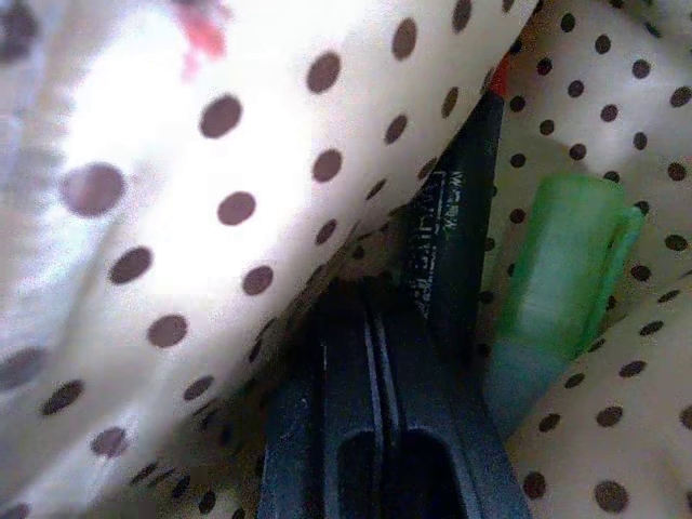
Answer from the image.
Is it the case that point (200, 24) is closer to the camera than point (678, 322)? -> Yes.
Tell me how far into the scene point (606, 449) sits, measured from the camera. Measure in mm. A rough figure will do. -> 62 millimetres.
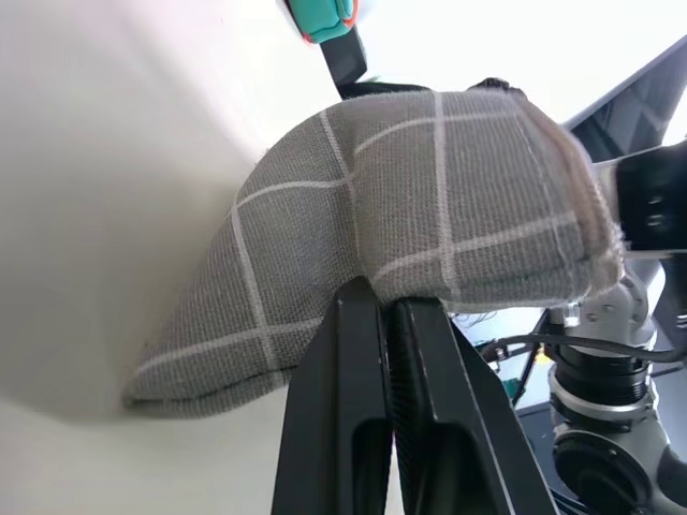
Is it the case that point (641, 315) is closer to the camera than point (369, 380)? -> No.
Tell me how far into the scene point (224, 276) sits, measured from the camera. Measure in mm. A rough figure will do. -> 101 millimetres.
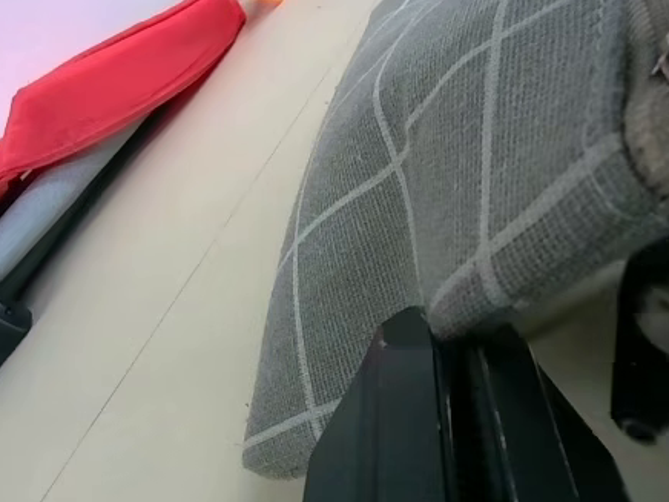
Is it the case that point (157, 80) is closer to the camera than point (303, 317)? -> No.
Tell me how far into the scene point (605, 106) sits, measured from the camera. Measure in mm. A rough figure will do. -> 66 millimetres.
